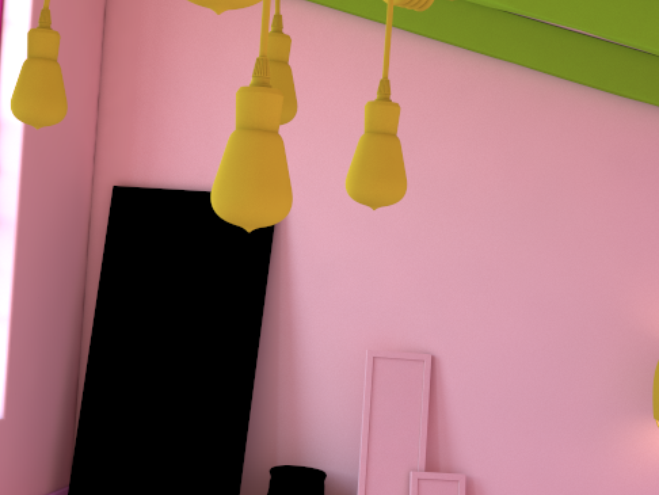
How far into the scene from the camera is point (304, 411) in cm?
782

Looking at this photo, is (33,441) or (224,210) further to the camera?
(33,441)

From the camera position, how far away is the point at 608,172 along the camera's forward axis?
292 inches

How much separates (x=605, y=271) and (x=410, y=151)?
141cm

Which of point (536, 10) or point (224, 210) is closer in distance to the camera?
point (224, 210)

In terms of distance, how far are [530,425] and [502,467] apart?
0.32 metres

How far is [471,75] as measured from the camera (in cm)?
761

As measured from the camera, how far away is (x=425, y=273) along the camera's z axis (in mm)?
7659

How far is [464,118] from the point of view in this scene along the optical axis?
25.0 feet

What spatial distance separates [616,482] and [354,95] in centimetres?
290

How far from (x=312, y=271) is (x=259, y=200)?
638 centimetres

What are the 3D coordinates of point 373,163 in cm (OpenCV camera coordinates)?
(7, -14, 195)

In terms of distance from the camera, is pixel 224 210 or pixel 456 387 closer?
pixel 224 210

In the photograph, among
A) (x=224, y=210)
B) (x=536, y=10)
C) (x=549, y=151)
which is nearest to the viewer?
(x=224, y=210)

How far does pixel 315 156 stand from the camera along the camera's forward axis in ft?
25.7

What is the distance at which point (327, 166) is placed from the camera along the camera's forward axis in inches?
307

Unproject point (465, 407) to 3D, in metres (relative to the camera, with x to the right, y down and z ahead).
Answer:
(0.85, 1.01, 7.59)

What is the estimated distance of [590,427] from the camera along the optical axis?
7.42m

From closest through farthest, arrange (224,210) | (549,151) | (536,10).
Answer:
(224,210) → (536,10) → (549,151)

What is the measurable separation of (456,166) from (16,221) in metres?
2.74

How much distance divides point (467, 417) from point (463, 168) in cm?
155

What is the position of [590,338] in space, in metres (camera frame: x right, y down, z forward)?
(1.58, 0.56, 7.43)

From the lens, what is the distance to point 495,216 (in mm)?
7565
